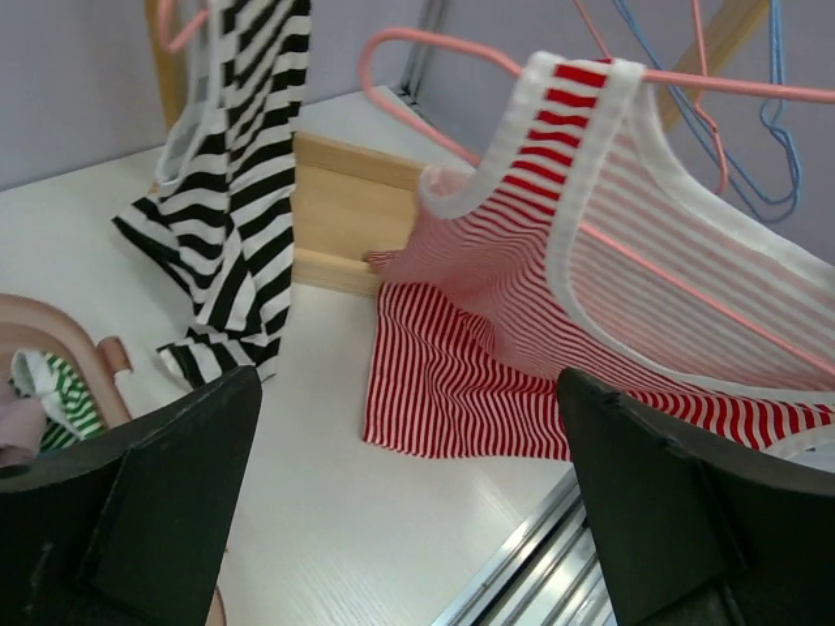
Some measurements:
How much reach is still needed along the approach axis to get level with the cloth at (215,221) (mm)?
The cloth at (215,221) is 270 millimeters ahead.
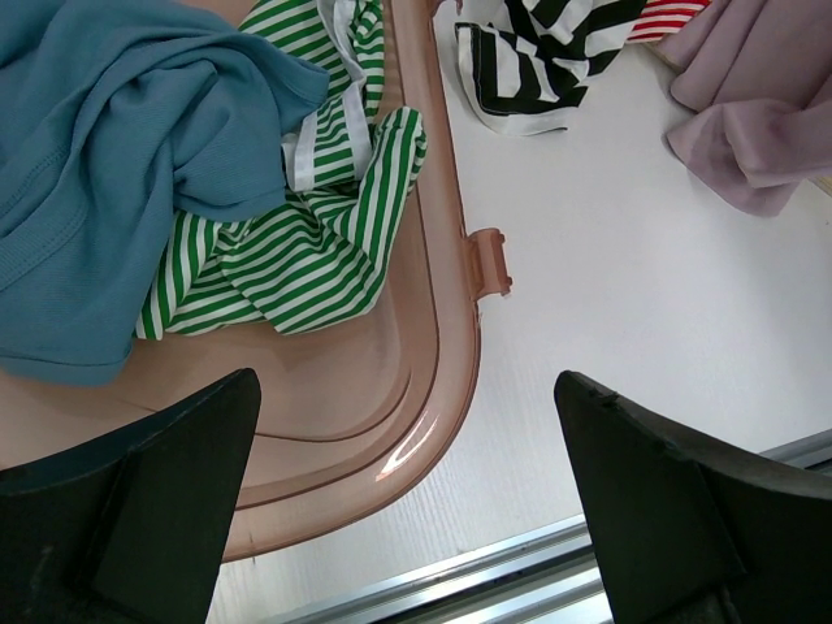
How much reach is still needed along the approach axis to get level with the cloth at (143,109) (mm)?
The cloth at (143,109) is 183 millimeters ahead.
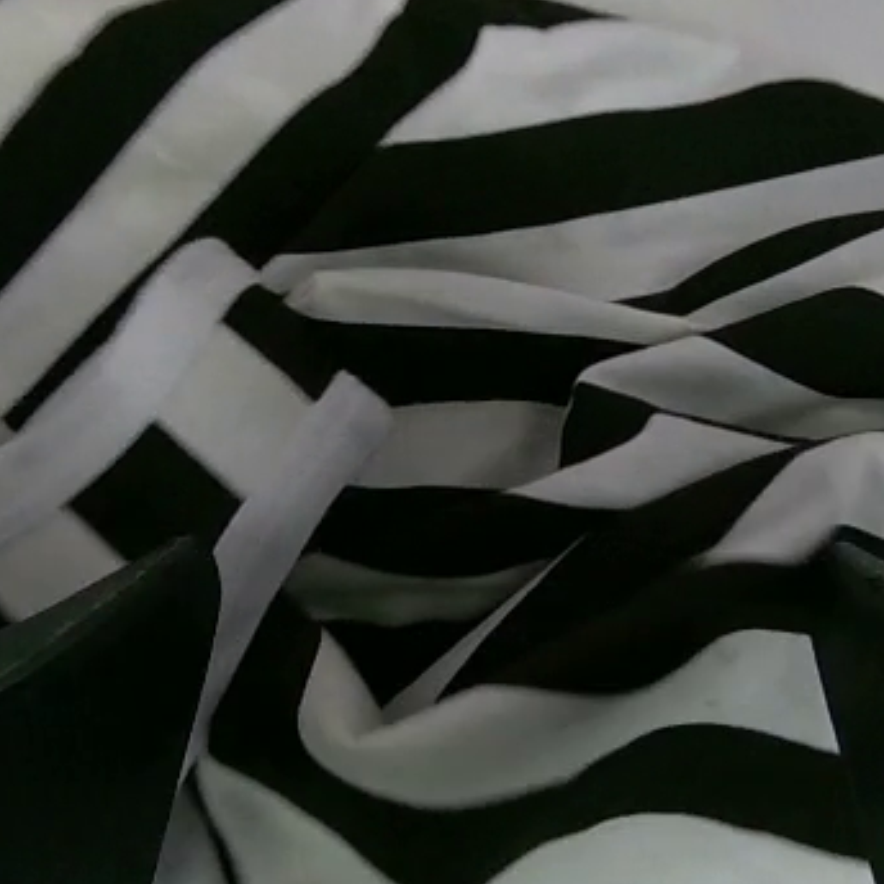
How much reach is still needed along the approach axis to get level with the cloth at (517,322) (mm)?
The cloth at (517,322) is 52 millimeters ahead.
